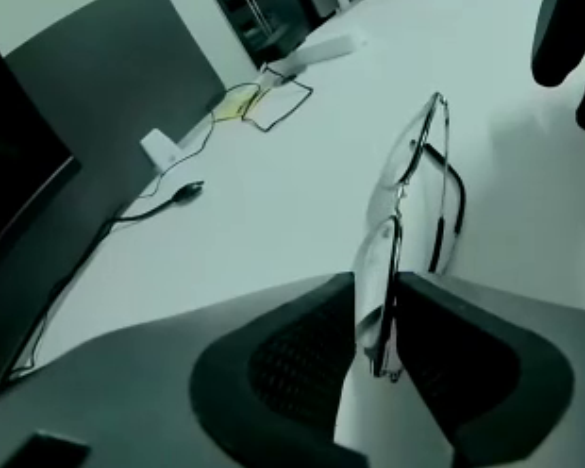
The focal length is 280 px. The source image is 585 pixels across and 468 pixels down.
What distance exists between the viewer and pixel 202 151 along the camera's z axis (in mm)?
423

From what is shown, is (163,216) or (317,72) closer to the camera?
(163,216)

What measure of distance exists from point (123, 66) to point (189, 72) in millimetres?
112

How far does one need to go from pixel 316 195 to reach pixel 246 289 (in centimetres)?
8.8

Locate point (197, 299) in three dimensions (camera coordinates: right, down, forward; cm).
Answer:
(-7.5, 5.2, 23.9)

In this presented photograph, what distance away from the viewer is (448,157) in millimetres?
173

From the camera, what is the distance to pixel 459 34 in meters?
0.252

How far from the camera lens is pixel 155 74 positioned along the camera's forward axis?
39.8 cm

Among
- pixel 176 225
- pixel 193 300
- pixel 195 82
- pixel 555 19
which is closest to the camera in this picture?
pixel 555 19

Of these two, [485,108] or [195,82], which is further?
[195,82]

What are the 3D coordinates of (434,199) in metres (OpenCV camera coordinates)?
(0.089, -0.018, 0.165)

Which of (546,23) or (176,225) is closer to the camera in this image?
(546,23)

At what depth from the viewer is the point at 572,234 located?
102 millimetres

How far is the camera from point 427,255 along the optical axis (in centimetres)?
15.1

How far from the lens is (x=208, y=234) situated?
0.924ft

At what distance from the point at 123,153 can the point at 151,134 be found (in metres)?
0.051

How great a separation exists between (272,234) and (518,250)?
0.558 feet

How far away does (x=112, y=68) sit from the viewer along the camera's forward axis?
0.353 meters

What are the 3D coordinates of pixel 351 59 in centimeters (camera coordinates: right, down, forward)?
(8.0, -26.0, 36.6)

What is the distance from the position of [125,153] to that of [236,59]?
1.665 feet

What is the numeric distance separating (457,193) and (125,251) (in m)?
0.370

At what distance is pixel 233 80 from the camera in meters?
0.741

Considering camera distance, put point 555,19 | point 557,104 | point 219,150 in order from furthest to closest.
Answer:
point 219,150 > point 557,104 > point 555,19
